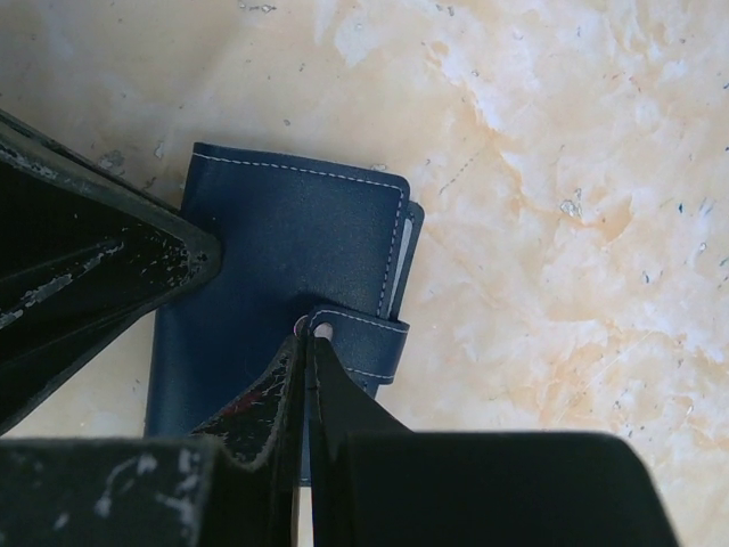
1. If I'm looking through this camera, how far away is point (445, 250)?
Approximately 18.9 centimeters.
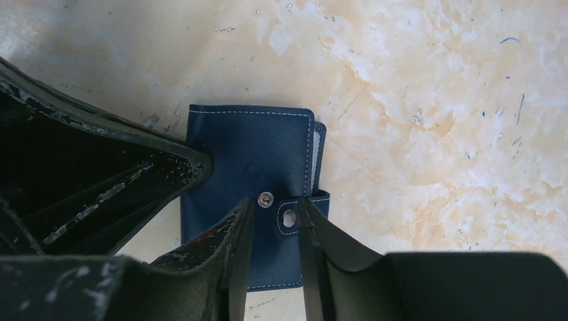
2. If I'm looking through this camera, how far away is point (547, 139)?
Approximately 24.7 centimeters.
